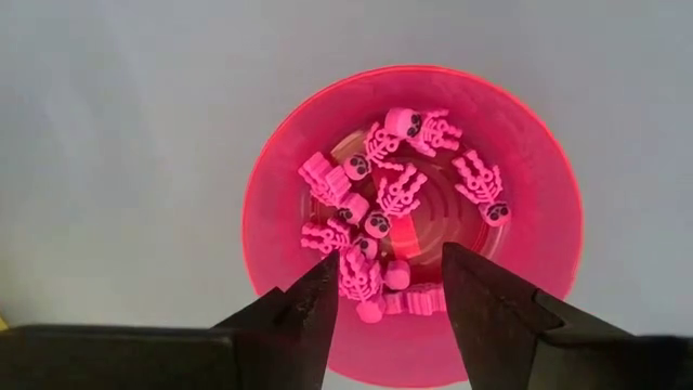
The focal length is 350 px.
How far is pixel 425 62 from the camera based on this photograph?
0.504ft

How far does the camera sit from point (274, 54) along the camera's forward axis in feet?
0.518

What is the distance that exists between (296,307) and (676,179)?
184 millimetres

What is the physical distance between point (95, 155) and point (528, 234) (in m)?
0.207

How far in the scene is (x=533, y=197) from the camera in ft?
0.445

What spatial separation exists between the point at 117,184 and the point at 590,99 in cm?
22.9

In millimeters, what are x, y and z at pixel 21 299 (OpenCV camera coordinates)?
(-188, 58, 199)

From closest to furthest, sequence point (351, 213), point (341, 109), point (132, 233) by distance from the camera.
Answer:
point (341, 109)
point (351, 213)
point (132, 233)

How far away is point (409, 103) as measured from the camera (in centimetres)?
13.7

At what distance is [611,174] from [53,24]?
0.268m

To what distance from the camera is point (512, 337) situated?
6.5 centimetres

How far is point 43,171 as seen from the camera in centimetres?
18.0

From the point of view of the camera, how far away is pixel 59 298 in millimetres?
196

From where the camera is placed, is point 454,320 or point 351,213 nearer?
point 454,320

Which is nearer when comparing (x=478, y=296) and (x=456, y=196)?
(x=478, y=296)

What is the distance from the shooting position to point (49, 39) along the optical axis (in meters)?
0.165

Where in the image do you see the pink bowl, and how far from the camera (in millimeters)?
[541, 184], 128 millimeters

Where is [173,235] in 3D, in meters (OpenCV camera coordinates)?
(-0.092, 0.019, 0.182)
